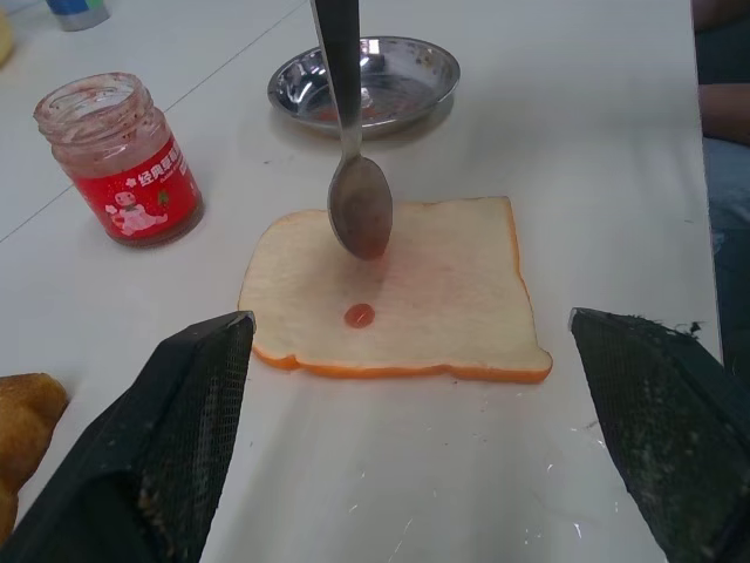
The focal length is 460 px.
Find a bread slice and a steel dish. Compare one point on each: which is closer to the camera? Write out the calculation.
Bread slice: at (421, 299), depth ≈ 20.9 cm
Steel dish: at (404, 89), depth ≈ 35.7 cm
Comparison: 20.9 < 35.7
Closer to the camera: bread slice
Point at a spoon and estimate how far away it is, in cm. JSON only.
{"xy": [358, 199], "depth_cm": 17.1}
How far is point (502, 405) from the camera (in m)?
0.181
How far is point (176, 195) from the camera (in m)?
0.251
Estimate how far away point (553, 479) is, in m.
0.161
